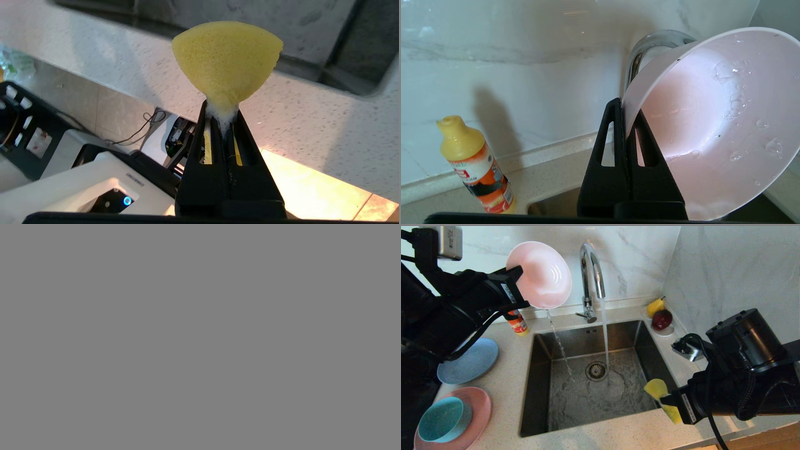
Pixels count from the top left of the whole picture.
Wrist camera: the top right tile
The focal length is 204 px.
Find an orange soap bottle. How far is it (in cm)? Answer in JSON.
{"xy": [476, 168], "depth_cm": 30.5}
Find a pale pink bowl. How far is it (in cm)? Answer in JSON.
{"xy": [716, 124], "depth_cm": 17.6}
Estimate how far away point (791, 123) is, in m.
0.142
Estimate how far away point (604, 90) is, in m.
0.477
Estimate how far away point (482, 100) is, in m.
0.382
